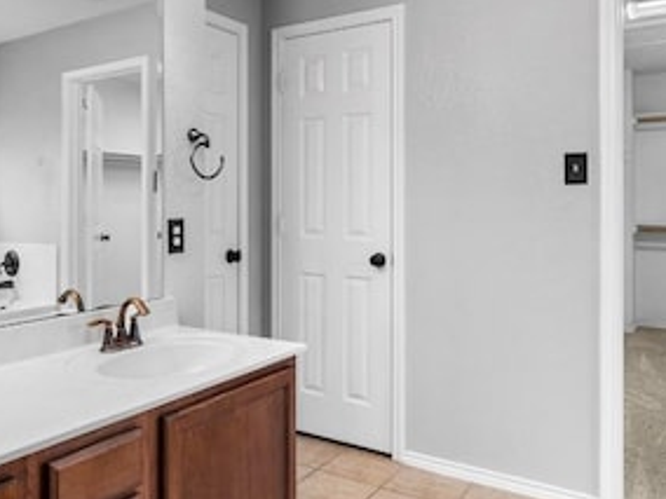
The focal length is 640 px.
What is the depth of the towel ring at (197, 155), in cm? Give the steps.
Edges: (187, 130), (220, 176)
Actual size: about 22.2 cm
Size in the image = sqrt((220 - 187)^2 + (176 - 130)^2) = 57 px
Depth = focal length * actual size / size in the image = 640 * 22.2 / 57 = 249.3 cm
